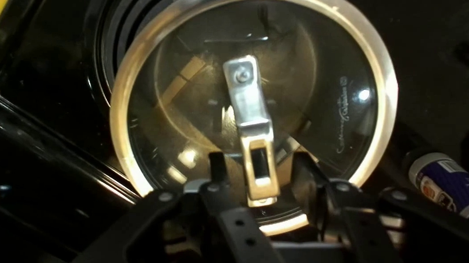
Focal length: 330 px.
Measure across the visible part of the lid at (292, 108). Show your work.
True span ≈ 17.1 cm
Opposite edges: (124, 59), (388, 137)
Apparent span = √((388 − 124)² + (137 − 59)²) = 275 px
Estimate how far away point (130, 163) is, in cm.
21.8
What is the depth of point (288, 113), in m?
0.320
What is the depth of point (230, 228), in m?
0.095
